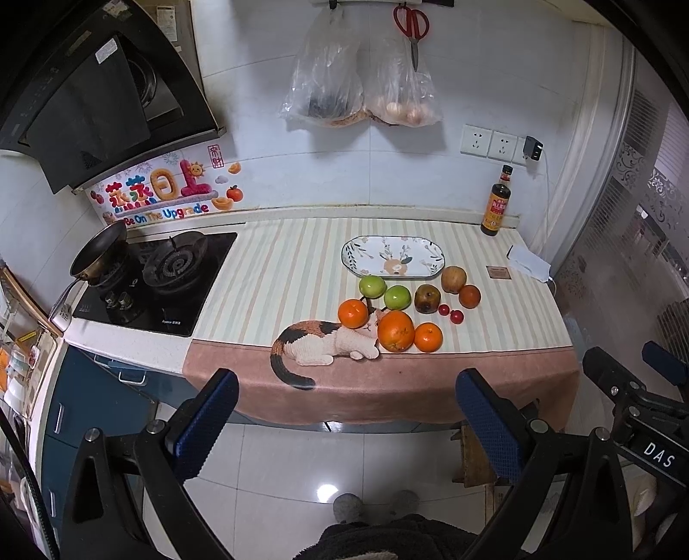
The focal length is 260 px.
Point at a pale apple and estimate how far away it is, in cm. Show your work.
Pixel: (454, 279)
Opposite edges: (449, 293), (456, 266)
Apparent size = sqrt((456 - 449)**2 + (293 - 266)**2) = 28 px
Real size ~ 6.8 cm
Distance from the camera = focal length * real size / apparent size = 260 * 6.8 / 28 = 63.1 cm
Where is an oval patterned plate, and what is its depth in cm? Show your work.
Pixel: (392, 256)
Opposite edges: (339, 256), (446, 259)
Apparent size = sqrt((446 - 339)**2 + (259 - 256)**2) = 107 px
Real size ~ 29.0 cm
Distance from the camera = focal length * real size / apparent size = 260 * 29.0 / 107 = 70.5 cm
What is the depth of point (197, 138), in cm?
53.6
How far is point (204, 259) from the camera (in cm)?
74.6
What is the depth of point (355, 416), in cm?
56.7
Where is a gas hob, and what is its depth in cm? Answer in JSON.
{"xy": [159, 280], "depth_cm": 66.8}
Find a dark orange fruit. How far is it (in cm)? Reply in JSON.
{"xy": [469, 296], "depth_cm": 57.7}
